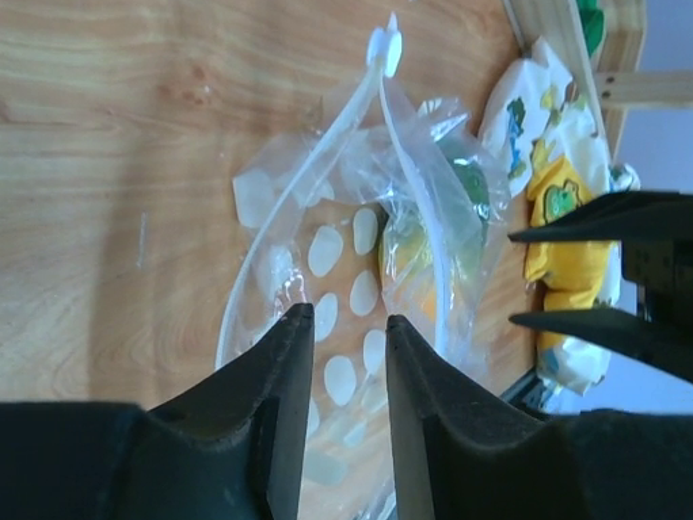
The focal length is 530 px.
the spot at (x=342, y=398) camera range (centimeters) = 33.9
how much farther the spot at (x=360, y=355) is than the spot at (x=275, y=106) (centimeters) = 9.3
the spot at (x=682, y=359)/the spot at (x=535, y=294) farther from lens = spot at (x=535, y=294)
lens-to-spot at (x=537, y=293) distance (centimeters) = 64.2
